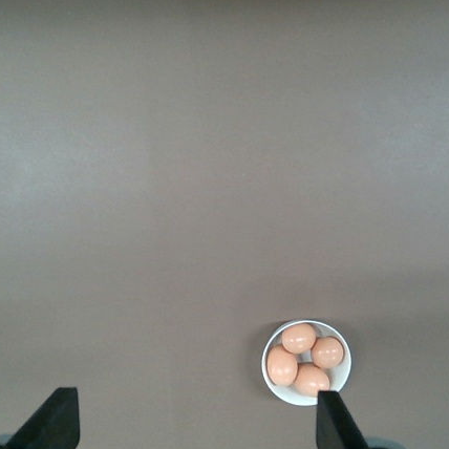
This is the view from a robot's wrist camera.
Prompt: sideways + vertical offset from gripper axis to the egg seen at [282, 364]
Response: 8.6 centimetres right and 13.2 centimetres down

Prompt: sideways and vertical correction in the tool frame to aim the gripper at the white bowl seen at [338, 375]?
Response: 16.3 centimetres right and 15.0 centimetres down

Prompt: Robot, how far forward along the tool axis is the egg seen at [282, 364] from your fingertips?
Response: Around 35.8 centimetres

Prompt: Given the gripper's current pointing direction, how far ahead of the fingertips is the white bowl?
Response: Around 36.5 centimetres

